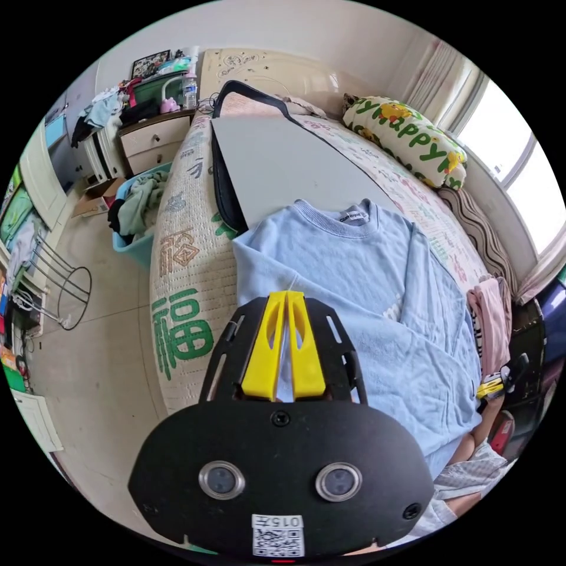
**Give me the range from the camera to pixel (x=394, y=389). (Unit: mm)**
161 millimetres

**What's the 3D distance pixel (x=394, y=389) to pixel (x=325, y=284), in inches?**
6.7 inches

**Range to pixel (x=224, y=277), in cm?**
21.2 centimetres

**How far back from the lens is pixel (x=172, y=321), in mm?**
179 millimetres

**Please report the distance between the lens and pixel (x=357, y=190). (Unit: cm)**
37.0 centimetres

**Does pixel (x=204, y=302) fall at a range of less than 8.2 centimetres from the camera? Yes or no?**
no

